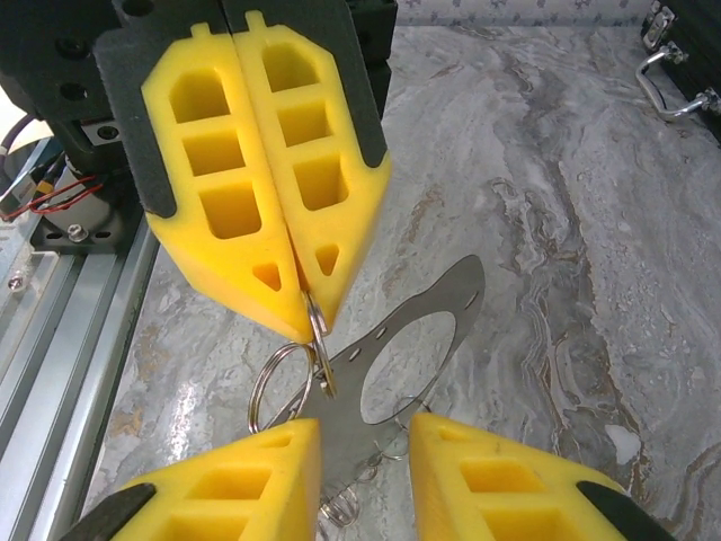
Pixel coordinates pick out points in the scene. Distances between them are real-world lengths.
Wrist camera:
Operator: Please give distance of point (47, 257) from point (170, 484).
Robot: 13 inches
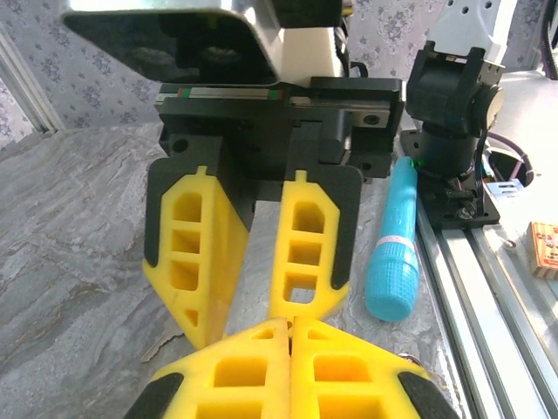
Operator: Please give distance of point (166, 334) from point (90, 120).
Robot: 26 inches
